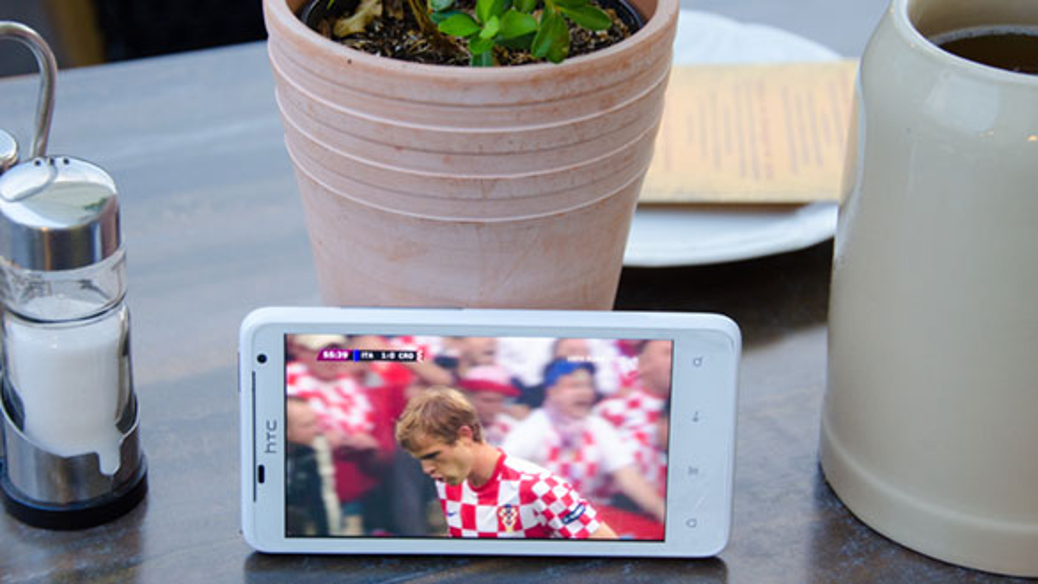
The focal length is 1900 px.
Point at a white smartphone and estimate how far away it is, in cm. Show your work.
Location: (488, 432)
Endpoints: (243, 428), (733, 435)
Apparent span = sqrt((733 - 243)^2 + (435 - 428)^2) = 490 px
Actual span ≈ 13.9 cm
Distance = focal length * actual span / apparent span = 1900 * 13.9 / 490 = 53.9 cm
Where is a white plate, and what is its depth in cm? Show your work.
Location: (730, 222)
Endpoints: (715, 261), (749, 25)
Apparent span = sqrt((749 - 715)^2 + (261 - 25)^2) = 238 px
Actual span ≈ 8.2 cm
Distance = focal length * actual span / apparent span = 1900 * 8.2 / 238 = 65.5 cm
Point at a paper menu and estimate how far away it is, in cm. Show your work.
Location: (753, 134)
Endpoints: (653, 157), (850, 110)
Apparent span = sqrt((850 - 653)^2 + (157 - 110)^2) = 203 px
Actual span ≈ 7.4 cm
Distance = focal length * actual span / apparent span = 1900 * 7.4 / 203 = 69.3 cm
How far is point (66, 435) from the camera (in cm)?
54.0
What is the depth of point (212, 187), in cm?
68.9
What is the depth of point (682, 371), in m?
0.539
